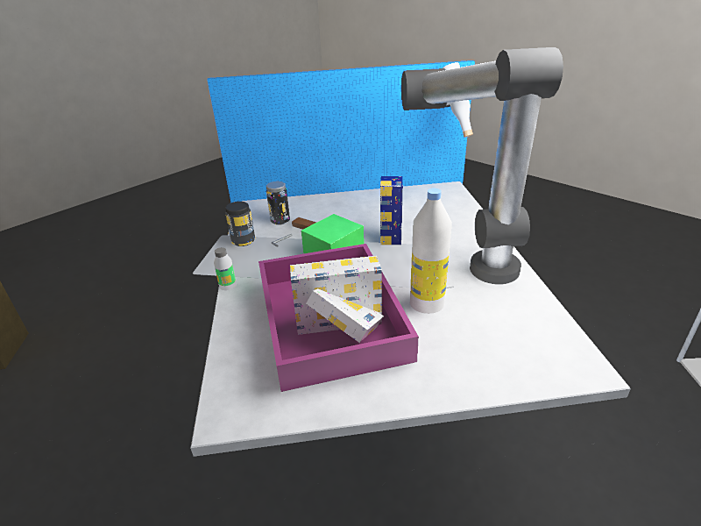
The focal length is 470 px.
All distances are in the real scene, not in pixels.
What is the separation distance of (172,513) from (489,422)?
1.15 meters

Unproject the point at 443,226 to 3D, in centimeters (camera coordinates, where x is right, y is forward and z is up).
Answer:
(20.7, 104.5, 8.1)

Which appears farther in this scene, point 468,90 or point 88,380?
point 88,380

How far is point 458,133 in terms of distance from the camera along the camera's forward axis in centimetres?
172.5

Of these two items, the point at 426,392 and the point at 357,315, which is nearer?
the point at 426,392

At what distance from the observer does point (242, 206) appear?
1.43 meters

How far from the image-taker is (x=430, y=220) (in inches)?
40.97

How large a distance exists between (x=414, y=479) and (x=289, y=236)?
36.29 inches

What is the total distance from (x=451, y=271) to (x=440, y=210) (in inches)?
12.72

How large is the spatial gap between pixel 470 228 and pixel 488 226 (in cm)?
33.8

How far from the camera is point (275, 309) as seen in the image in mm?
1201

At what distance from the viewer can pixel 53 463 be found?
1703 millimetres

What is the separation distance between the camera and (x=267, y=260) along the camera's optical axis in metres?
1.26

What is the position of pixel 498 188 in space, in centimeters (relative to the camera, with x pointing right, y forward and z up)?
(36.0, 114.8, 18.3)

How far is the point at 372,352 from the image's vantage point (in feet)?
3.22

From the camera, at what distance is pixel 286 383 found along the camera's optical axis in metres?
0.96

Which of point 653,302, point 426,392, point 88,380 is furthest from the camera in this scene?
point 653,302

